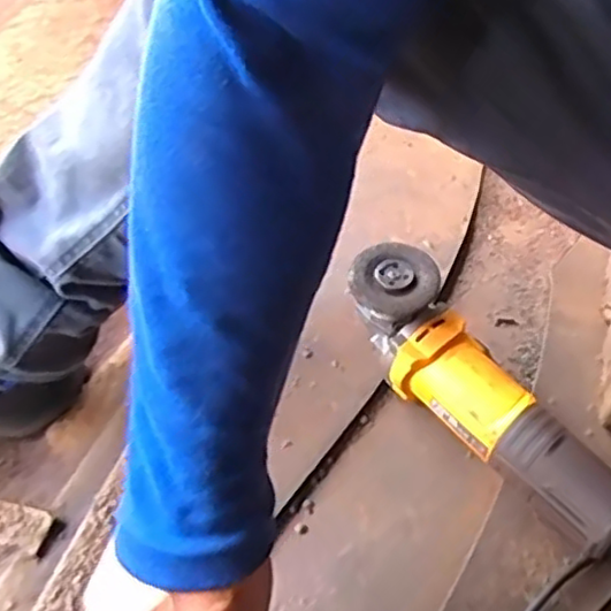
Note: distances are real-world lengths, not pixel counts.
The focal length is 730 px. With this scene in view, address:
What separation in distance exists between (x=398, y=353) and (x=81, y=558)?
248 mm

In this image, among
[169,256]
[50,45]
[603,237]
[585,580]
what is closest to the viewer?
[169,256]

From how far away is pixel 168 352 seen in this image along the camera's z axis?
13.74 inches

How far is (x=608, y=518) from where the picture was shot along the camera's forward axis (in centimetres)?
48.3

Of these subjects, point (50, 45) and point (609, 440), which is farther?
point (50, 45)

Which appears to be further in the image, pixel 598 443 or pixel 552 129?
pixel 598 443

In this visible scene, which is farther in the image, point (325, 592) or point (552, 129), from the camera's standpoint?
point (325, 592)

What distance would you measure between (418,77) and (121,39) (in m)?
0.189

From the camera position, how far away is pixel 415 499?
56.6 cm

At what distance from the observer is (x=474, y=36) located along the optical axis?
0.358 meters

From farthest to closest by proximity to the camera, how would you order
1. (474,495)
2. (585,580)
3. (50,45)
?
(50,45) > (474,495) > (585,580)

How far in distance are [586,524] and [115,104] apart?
40.9cm

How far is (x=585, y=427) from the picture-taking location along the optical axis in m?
0.584

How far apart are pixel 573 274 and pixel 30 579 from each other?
19.82 inches

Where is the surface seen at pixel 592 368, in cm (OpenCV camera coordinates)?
(25.3, 5.7, 61.8)

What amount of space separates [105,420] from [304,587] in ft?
0.678

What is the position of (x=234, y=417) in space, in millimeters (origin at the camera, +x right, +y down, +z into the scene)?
(-30, 51, 360)

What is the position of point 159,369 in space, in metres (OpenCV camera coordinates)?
(-0.063, 0.027, 0.354)

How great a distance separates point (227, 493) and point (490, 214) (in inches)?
18.61

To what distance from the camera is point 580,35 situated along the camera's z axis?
1.131ft

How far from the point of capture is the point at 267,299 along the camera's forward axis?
350 mm

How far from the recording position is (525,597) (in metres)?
0.506

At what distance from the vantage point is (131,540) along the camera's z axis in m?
0.397
